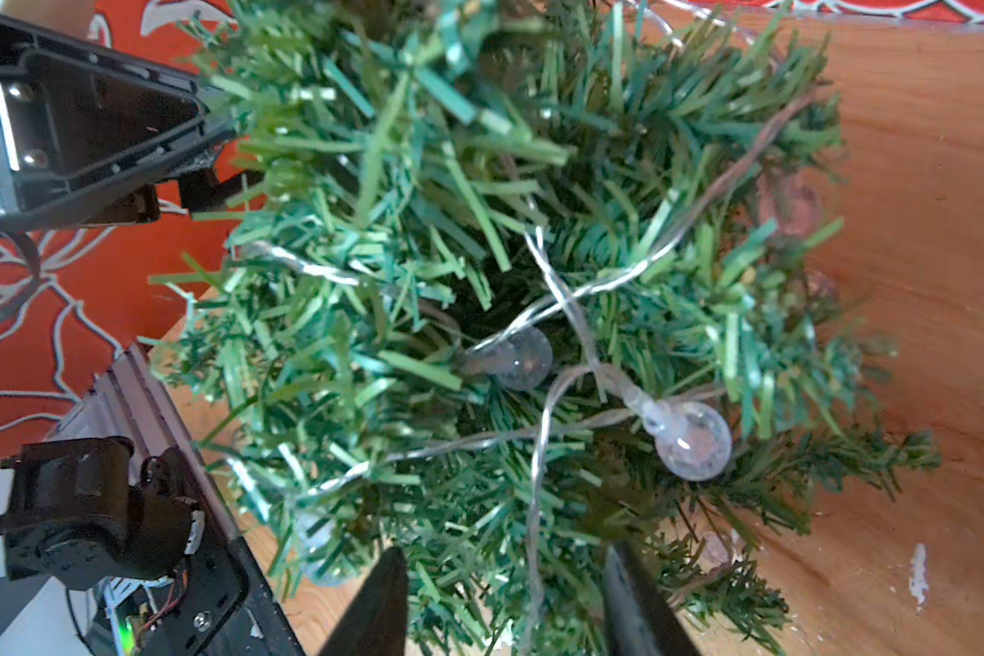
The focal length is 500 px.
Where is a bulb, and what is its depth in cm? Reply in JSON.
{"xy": [688, 428], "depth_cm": 11.1}
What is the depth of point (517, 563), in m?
0.122
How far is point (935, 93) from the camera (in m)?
0.417
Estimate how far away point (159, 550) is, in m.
0.417
